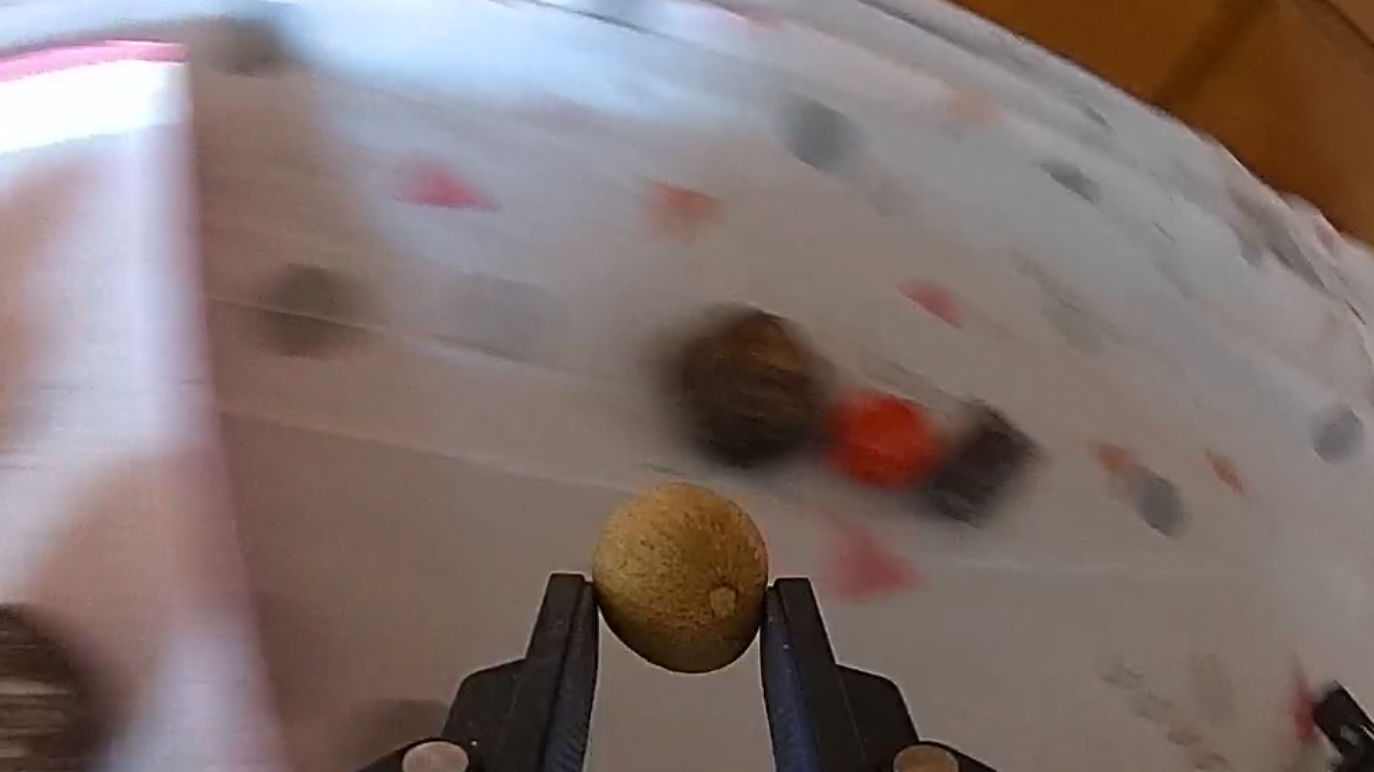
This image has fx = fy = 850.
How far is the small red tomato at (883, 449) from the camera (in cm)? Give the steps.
Actual span ~ 2.7 cm
Edge pixels: (878, 486), (892, 394)
Apparent span = sqrt((892 - 878)**2 + (486 - 394)**2) = 93 px
Depth = focal length * actual span / apparent span = 850 * 2.7 / 93 = 24.7 cm
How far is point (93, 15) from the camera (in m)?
0.221
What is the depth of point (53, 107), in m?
0.202
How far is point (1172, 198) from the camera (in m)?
0.383
